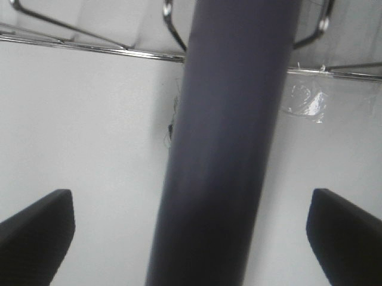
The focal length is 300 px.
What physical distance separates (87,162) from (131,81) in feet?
0.209

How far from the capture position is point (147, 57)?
0.595 feet

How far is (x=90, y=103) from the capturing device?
0.192 m

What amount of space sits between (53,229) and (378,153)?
0.179 m

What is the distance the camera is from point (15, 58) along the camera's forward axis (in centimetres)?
18.8

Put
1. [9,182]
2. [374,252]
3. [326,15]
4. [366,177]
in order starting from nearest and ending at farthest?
[374,252]
[326,15]
[366,177]
[9,182]

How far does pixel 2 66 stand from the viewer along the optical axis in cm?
19.0

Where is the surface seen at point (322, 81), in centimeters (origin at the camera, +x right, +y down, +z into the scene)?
(7.6, -3.0, 17.4)

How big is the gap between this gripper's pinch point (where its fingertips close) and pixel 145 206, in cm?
9.3

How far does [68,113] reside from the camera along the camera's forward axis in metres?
0.194

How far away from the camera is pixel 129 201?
206mm

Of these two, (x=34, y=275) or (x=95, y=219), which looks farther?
(x=95, y=219)

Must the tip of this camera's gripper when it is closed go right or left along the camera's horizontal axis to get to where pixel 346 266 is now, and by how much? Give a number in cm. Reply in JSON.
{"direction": "right", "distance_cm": 5.0}

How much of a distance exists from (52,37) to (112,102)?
52 millimetres

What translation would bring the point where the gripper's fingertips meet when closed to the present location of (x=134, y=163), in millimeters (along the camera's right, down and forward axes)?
(-38, -10, 79)

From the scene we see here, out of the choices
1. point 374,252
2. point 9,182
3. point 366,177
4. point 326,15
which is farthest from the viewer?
point 9,182

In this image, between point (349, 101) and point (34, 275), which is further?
point (349, 101)

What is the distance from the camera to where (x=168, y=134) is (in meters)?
0.192

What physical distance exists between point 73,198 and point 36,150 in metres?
0.041

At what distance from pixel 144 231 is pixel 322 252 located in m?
0.131

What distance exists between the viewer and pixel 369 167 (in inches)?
7.25

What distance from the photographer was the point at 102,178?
0.667 ft

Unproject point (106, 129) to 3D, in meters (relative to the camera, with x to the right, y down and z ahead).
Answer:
(-0.055, -0.002, 0.195)

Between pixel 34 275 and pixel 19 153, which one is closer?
pixel 34 275

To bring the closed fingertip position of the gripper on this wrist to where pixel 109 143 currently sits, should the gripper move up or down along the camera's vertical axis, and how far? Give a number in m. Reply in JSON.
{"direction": "up", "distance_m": 0.024}

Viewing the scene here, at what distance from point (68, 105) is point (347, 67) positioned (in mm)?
170

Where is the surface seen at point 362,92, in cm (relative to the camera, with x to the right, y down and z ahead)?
(9.8, -2.3, 17.3)
